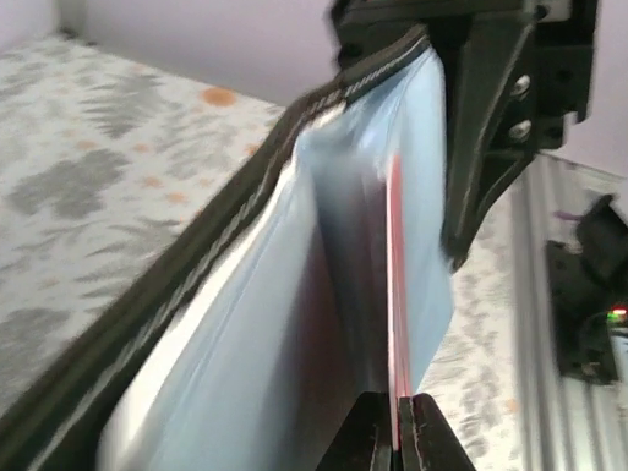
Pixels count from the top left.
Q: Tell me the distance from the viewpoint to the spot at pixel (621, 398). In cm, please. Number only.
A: 50.9
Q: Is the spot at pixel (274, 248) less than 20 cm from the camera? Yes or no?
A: Yes
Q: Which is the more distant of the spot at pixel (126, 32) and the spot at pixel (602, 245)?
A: spot at pixel (126, 32)
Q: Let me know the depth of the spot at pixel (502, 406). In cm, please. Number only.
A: 48.8
